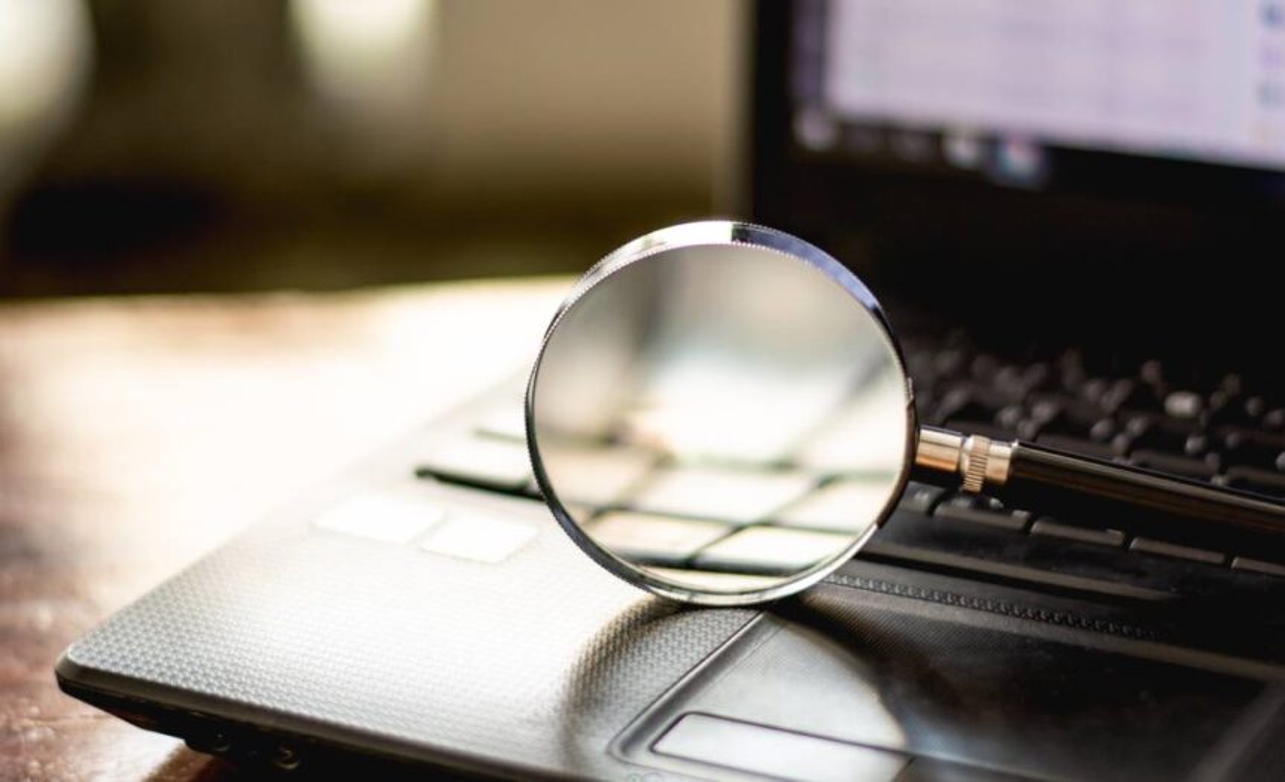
viewer distance to the magnifying glass metal rim at column 719, row 239 = 38.8 centimeters
viewer distance to the point at column 892, row 571 = 40.5 centimeters
viewer distance to the magnifying glass lens at column 719, row 414 = 40.6 centimeters
